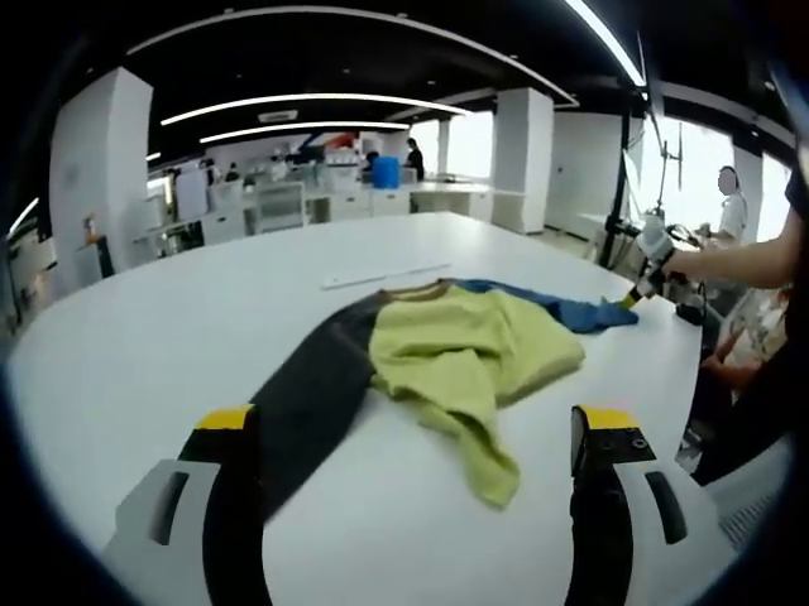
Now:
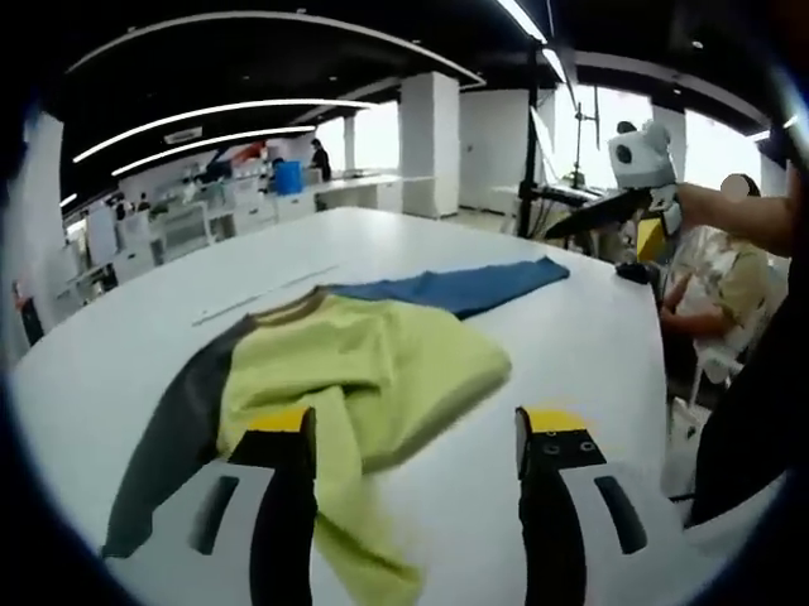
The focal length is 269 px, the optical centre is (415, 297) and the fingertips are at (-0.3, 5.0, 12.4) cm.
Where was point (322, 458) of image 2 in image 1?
[470, 388]
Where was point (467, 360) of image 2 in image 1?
[559, 346]
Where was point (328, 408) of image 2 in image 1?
[466, 361]
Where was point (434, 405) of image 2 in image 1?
[537, 370]
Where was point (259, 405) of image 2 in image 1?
[405, 356]
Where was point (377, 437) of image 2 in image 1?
[501, 383]
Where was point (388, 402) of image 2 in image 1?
[509, 363]
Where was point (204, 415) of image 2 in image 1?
[364, 356]
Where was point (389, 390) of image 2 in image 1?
[512, 356]
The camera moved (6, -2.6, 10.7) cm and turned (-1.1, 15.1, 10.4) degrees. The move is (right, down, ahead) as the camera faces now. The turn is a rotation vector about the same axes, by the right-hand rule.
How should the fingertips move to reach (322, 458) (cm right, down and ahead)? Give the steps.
Same point in image 1: (470, 388)
Lens distortion: too large to triangulate
Depth ≈ 14.0 cm
Right of the camera ≈ -5.8 cm
Down from the camera ≈ 10.2 cm
From the fingertips = (right, down, depth) − fingertips = (-5.8, 10.2, 14.0) − (-0.3, 5.0, 12.4) = (-5.5, 5.2, 1.6) cm
Between the fingers? no
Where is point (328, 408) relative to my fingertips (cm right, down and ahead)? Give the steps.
Same point in image 1: (466, 361)
Lens distortion: too large to triangulate
Depth ≈ 18.6 cm
Right of the camera ≈ -6.7 cm
Down from the camera ≈ 8.5 cm
From the fingertips = (right, down, depth) − fingertips = (-6.7, 8.5, 18.6) − (-0.3, 5.0, 12.4) = (-6.4, 3.5, 6.2) cm
Between the fingers? no
